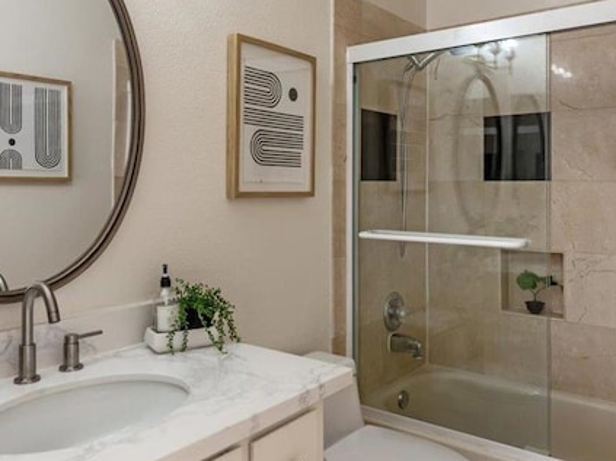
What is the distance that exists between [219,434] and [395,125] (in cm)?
156

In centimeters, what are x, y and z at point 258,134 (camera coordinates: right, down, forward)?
(-16, -31, 188)

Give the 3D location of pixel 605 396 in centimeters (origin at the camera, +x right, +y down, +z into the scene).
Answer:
(127, 71, 249)

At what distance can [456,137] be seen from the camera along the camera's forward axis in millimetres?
2119

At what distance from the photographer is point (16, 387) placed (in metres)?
1.23

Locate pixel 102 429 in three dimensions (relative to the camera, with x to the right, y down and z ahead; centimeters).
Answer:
(-44, 42, 127)

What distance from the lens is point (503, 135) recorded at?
199 centimetres

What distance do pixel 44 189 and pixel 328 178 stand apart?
3.70 feet

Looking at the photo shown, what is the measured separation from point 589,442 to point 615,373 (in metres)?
0.32

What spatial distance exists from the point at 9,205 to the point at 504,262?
1669 millimetres

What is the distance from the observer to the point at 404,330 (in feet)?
7.79

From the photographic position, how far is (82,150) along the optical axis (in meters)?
1.41

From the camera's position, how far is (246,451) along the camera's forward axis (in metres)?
1.09

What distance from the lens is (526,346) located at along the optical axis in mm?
2054

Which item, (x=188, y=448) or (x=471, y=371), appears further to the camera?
(x=471, y=371)

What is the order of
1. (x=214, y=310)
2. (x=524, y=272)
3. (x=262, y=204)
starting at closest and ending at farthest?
(x=214, y=310), (x=262, y=204), (x=524, y=272)

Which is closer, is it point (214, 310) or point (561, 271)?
point (214, 310)

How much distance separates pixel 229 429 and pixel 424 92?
5.08 ft

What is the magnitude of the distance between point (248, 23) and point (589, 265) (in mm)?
1766

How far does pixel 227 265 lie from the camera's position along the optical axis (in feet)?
5.98

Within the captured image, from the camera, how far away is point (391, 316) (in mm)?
2362

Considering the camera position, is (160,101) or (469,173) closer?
(160,101)

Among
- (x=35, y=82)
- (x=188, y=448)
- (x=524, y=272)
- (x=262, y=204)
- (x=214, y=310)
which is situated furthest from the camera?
(x=524, y=272)
